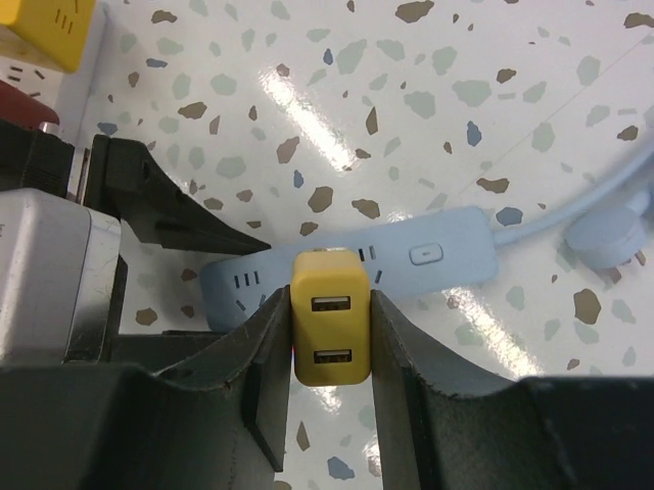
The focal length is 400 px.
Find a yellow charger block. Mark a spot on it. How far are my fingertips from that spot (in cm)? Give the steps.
Where the fingertips would meet: pixel (331, 299), depth ≈ 14.9 cm
Yellow charger block: pixel (330, 285), depth ≈ 12.7 cm
Forward = object depth − fingertip depth = 12.7 − 14.9 = -2.2 cm
Right of the fingertips ≈ 0.0 cm
Down from the fingertips ≈ -0.7 cm
Straight-line distance = √(forward² + right² + down²) = √((-2.2)² + 0.0² + (-0.7)²) = 2.3 cm
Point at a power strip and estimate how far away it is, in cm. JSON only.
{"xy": [439, 250], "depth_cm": 22.6}
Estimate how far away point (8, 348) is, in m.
0.081
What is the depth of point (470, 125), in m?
0.255
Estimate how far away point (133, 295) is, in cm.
27.7
